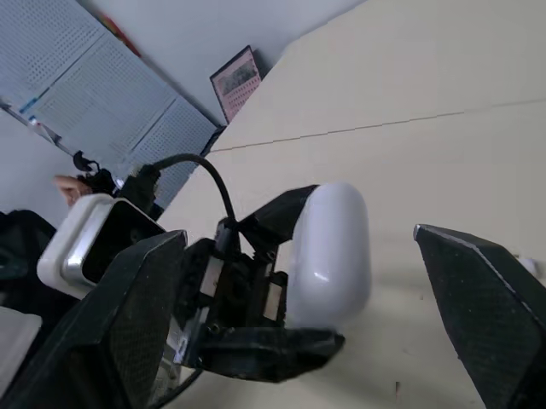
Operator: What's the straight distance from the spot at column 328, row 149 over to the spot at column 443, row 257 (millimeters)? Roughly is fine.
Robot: 327
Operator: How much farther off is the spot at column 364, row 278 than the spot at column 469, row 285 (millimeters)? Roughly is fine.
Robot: 25
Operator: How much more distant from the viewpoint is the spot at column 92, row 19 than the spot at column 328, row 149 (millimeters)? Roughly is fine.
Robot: 779
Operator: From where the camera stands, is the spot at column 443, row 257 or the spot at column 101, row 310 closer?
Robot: spot at column 101, row 310
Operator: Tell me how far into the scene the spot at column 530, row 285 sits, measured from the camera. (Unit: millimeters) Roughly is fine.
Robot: 64
